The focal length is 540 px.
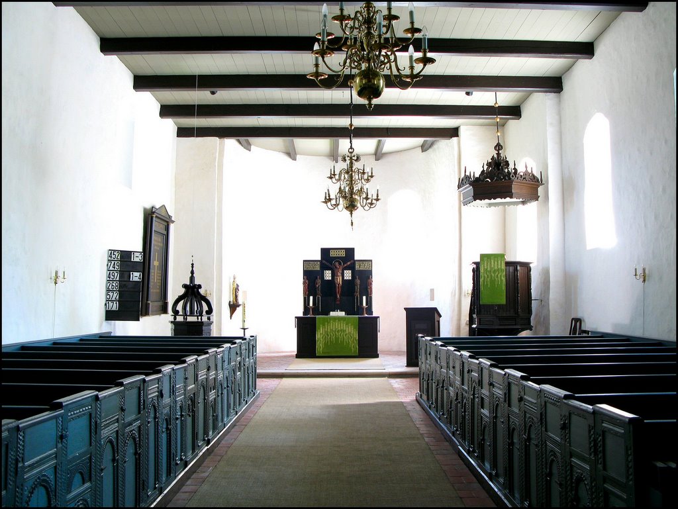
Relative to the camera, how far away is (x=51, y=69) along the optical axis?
20.0 ft

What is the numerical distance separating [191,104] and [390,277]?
6.32 m

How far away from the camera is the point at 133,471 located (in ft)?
10.7

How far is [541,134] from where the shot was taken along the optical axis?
9234mm

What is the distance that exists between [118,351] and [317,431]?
211cm

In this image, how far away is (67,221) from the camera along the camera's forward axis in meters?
6.56

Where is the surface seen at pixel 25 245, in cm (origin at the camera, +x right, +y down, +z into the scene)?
(-321, -10, 557)

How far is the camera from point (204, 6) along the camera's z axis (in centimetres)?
649

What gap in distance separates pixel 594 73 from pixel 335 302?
271 inches

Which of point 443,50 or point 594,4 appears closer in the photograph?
point 594,4

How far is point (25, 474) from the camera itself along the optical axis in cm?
220

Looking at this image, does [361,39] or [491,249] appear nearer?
[361,39]

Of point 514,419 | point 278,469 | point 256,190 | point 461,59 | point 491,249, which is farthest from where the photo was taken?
point 256,190

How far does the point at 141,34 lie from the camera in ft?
24.0

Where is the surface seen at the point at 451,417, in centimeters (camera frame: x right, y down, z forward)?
(109, 159, 530)

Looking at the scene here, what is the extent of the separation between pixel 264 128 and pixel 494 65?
495 centimetres

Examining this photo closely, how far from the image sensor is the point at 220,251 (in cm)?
1139

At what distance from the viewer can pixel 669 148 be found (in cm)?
574

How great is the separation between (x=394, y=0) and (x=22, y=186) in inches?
168

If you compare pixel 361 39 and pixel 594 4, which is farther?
pixel 594 4

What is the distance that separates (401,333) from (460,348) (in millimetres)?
7803

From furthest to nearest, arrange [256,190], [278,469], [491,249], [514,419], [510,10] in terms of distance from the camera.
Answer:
[256,190] > [491,249] > [510,10] > [278,469] > [514,419]

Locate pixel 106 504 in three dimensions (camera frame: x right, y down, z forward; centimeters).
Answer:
(-124, 133, 290)
